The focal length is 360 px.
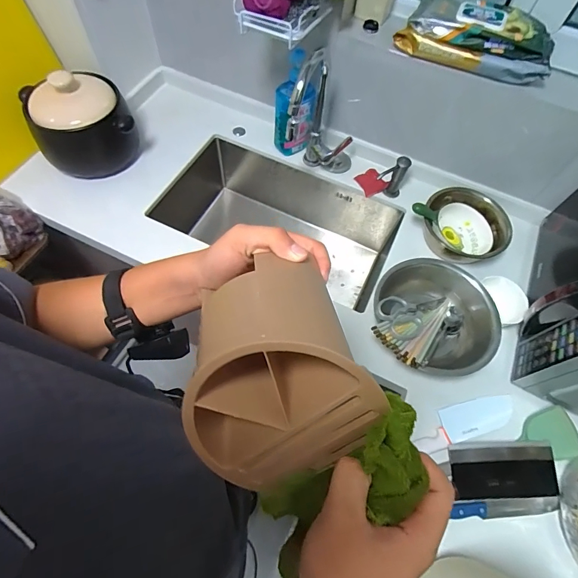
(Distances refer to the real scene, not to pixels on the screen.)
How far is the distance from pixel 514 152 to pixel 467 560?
0.957 m

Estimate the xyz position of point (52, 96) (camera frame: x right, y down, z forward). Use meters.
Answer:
(-0.532, -0.433, 0.809)

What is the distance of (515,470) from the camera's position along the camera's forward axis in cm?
66.5

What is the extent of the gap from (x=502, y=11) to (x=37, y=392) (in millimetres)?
1009

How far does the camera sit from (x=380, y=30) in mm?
862

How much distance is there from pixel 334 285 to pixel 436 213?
381mm

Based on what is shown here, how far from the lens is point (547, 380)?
2.208 feet

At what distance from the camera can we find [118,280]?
0.376 meters

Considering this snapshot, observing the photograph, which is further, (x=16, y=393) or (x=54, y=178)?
(x=54, y=178)

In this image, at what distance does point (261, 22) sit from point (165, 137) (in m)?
0.652

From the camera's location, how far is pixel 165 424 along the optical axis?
14.66 inches

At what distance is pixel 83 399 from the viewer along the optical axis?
0.287 m

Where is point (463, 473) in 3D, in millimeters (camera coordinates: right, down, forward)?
(320, 340, 661)

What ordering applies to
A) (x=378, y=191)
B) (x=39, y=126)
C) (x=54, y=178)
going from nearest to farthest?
(x=39, y=126)
(x=378, y=191)
(x=54, y=178)

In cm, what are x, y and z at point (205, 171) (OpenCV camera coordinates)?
(-27.8, -38.9, 119.2)

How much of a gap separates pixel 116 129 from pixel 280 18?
1.483 feet

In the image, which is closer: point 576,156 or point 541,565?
point 541,565

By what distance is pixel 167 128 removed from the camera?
1197 millimetres

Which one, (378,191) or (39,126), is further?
(378,191)

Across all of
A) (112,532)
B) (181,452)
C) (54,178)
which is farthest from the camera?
(54,178)

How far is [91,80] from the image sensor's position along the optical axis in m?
0.884

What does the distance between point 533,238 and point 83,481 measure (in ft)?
3.671

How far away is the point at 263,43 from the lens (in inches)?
43.67
